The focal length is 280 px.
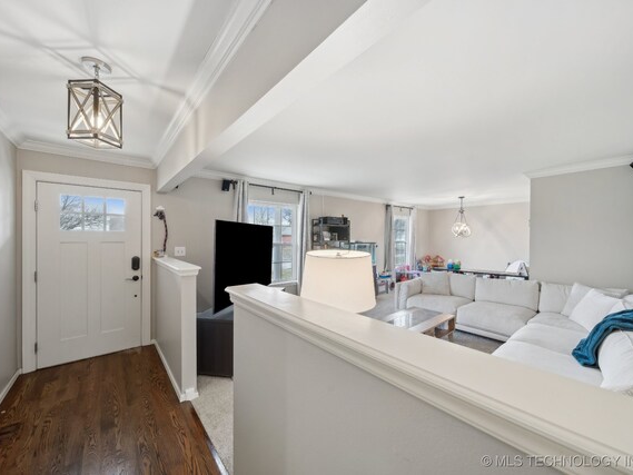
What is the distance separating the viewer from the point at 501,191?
18.1ft

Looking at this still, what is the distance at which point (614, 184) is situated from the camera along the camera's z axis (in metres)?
3.34

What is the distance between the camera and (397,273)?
22.5 ft

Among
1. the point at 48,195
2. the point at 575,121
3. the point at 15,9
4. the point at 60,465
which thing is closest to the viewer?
the point at 15,9

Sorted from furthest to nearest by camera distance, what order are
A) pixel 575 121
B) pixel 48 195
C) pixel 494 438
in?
pixel 48 195 → pixel 575 121 → pixel 494 438

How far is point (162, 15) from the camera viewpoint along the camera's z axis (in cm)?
131

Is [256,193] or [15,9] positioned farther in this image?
[256,193]

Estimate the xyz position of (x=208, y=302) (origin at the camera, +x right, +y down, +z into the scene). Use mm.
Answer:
(-1472, 886, 3962)

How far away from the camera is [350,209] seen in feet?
20.3

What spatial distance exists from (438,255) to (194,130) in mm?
7526

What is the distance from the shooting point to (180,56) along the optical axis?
1597 mm

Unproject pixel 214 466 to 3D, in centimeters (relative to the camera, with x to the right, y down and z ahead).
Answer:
(-62, 141, 177)

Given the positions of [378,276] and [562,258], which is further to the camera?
[378,276]

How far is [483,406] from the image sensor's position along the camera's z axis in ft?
1.56

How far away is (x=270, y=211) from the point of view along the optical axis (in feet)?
16.3

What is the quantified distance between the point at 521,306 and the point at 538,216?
1347 millimetres

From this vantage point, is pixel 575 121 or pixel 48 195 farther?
pixel 48 195

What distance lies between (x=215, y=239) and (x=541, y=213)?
442 centimetres

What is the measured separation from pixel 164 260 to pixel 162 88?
1928mm

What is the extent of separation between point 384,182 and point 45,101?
4.14m

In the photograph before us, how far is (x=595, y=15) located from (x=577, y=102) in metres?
1.01

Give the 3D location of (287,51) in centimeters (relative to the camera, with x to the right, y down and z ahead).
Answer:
(-11, -69, 106)

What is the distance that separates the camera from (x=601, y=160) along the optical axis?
3.34m
